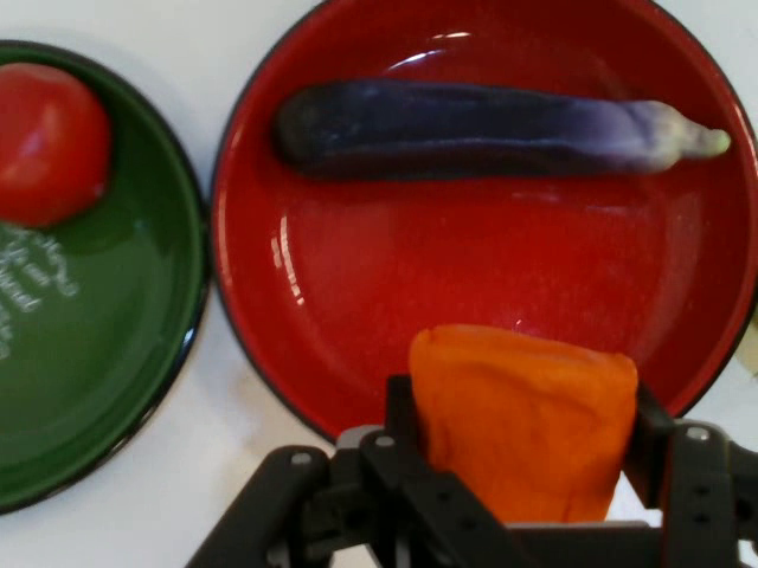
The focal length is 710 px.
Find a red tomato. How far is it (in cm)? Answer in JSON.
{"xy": [47, 142], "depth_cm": 31.5}
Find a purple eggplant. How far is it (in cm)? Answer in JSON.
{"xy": [474, 128], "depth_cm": 32.6}
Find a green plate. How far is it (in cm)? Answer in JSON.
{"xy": [106, 379], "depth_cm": 34.7}
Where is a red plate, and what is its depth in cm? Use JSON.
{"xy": [357, 296], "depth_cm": 34.9}
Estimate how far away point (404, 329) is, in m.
0.34
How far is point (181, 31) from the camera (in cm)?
38.5
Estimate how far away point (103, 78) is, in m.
0.34
